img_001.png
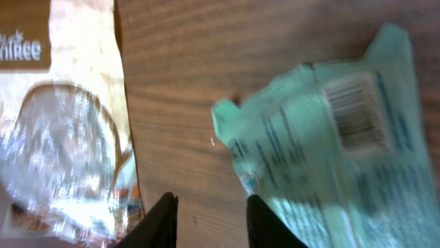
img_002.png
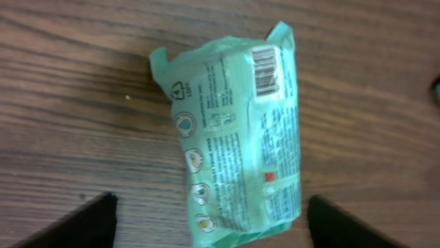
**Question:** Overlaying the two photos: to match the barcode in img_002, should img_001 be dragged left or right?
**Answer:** left

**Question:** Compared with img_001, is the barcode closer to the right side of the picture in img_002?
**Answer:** no

